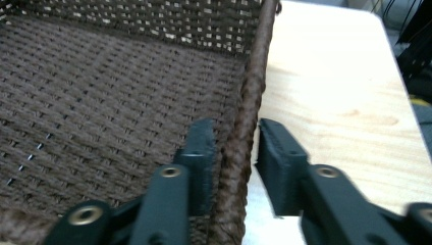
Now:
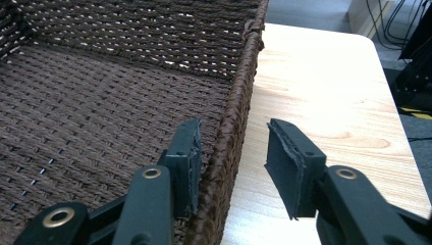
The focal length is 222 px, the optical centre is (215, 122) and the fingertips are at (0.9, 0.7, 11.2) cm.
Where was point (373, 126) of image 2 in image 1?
[381, 104]
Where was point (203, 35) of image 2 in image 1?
[208, 5]
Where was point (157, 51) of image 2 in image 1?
[157, 23]
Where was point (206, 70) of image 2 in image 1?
[210, 45]
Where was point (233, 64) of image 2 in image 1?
[239, 37]
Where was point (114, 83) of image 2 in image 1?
[112, 56]
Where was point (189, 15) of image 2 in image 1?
out of view
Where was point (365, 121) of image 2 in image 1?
[373, 100]
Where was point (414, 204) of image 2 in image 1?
[422, 180]
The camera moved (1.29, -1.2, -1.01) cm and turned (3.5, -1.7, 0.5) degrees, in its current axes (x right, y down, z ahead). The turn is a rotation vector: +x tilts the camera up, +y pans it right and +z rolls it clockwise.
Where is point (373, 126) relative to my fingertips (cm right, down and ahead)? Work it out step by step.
Match in image 1: (381, 104)
Lens distortion: small
With the camera's turn undone = (381, 104) rotated by (-3.5, 1.7, -0.5) degrees = (391, 116)
Disparity in x = 391 − 373 = 18 px
Pixels from centre = 391 − 215 = 176 px
Depth = (focal length × move right − pixels from centre × move ahead) / disparity = (222 × 1.29 − 176 × (-1.01)) / 18 = (286.38 − (-177.76)) / 18 = 464.14 / 18 = 25.8 cm
Right of the camera = (x − centre x) × depth / focal length = (373 − 215) × 25.8 / 222 = 18.4 cm
Down from the camera = (y − centre y) × depth / focal length = (126 − 122) × 25.8 / 222 = 0.5 cm
From the fingertips = (right, down, depth) − fingertips = (18.4, 0.5, 25.8) − (0.9, 0.7, 11.2) = (17.5, -0.2, 14.6) cm
Between the fingers? no
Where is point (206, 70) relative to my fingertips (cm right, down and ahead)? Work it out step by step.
Match in image 1: (210, 45)
Lens distortion: small
With the camera's turn undone = (210, 45) rotated by (-3.5, 1.7, -0.5) degrees = (216, 60)
Disparity in x = 216 − 206 = 10 px
Pixels from centre = 216 − 215 = 1 px
Depth = (focal length × move right − pixels from centre × move ahead) / disparity = (222 × 1.29 − 1 × (-1.01)) / 10 = (286.38 − (-1.01)) / 10 = 287.39 / 10 = 28.7 cm
Right of the camera = (x − centre x) × depth / focal length = (206 − 215) × 28.7 / 222 = -1.2 cm
Down from the camera = (y − centre y) × depth / focal length = (70 − 122) × 28.7 / 222 = -6.7 cm
From the fingertips = (right, down, depth) − fingertips = (-1.2, -6.7, 28.7) − (0.9, 0.7, 11.2) = (-2.1, -7.4, 17.5) cm
Between the fingers? no
